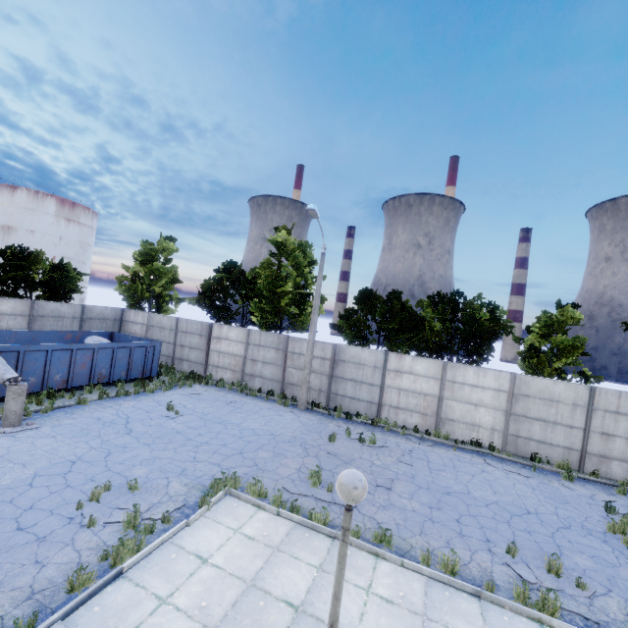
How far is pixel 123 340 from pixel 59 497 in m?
14.5

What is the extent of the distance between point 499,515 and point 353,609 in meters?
6.03

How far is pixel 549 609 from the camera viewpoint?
5914 millimetres

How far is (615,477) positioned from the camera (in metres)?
13.0

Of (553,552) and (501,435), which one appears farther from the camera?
(501,435)

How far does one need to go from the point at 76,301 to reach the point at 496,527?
193 feet

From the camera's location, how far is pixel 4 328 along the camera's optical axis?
17.7 m

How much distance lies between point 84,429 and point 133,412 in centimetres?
223

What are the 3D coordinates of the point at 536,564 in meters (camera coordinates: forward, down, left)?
(7.30, 5.83, -5.17)

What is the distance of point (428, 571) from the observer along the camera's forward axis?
21.2 ft

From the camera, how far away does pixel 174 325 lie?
22062 millimetres

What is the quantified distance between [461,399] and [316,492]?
9.50 meters

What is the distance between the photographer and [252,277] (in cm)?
2562

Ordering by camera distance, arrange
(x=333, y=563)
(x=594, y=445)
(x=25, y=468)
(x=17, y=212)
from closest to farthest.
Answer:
1. (x=333, y=563)
2. (x=25, y=468)
3. (x=594, y=445)
4. (x=17, y=212)

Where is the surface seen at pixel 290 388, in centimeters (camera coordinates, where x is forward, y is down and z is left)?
(1856, 438, 136)

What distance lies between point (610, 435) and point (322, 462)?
12241 mm

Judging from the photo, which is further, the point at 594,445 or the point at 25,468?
the point at 594,445

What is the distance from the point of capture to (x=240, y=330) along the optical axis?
20141 mm

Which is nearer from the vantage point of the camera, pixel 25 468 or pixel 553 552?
pixel 553 552

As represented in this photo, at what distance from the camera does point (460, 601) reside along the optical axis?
598cm

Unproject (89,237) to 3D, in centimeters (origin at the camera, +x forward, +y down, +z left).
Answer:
(5016, -1215, 3581)

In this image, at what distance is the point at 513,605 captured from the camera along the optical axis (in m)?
5.91

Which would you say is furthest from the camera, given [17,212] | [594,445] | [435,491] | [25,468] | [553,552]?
[17,212]
